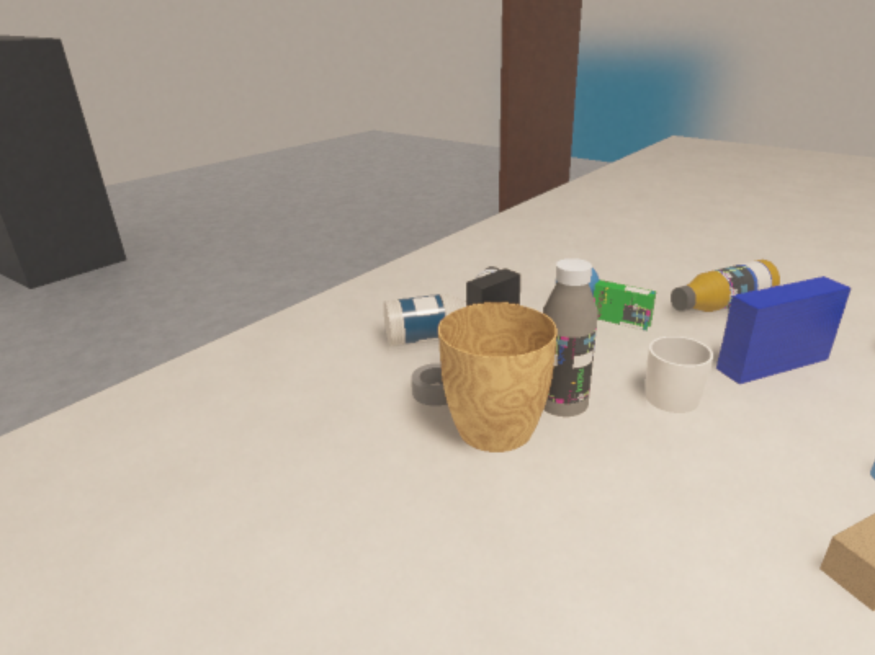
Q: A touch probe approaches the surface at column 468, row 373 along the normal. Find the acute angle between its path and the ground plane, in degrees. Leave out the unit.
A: 2
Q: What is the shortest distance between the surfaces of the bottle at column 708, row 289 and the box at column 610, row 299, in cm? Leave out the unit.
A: 4.2
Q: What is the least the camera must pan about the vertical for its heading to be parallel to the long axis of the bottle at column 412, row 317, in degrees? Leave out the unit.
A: 78
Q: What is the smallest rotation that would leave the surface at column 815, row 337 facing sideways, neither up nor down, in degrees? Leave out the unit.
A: 0
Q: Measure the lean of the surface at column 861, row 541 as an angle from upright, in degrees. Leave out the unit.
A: 90
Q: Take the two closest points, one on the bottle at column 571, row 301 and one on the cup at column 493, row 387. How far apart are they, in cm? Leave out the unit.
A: 0.6
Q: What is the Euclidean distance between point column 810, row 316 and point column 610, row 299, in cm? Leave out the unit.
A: 21.2
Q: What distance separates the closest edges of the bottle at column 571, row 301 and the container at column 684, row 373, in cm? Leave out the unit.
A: 5.5
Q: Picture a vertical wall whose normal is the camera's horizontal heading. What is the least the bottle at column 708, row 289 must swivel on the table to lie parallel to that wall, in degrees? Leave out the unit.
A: 23
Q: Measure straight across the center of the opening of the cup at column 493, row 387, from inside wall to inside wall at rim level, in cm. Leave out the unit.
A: 9.6
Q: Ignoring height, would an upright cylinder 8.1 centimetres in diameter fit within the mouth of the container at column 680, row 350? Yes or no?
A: no
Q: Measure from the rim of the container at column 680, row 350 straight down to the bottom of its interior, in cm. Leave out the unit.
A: 5.1
